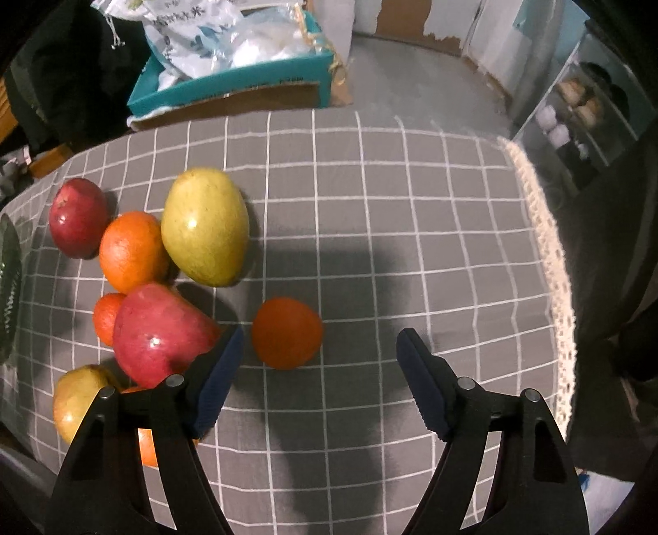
<question>If you stretched a string from point [120, 219] straight to point [342, 202], how long would it be? A rough figure will do.</question>
<answer>roughly 0.17 metres</answer>
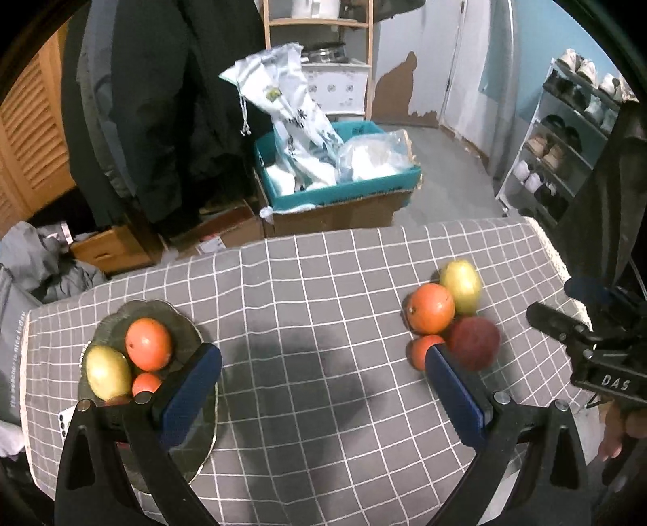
<question>If you stretched a string from point [292, 227] straight to point [366, 261], how long would it be? A rough figure will do.</question>
<answer>roughly 0.23 metres</answer>
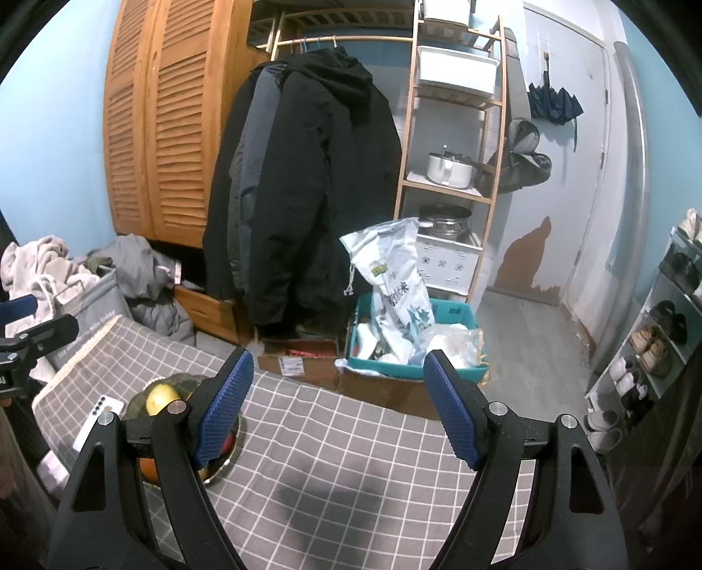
<question>If you stretched a string from point [121, 228] straight to point [470, 388], how long would it be? A rough figure will do.</question>
<answer>roughly 1.40 metres</answer>
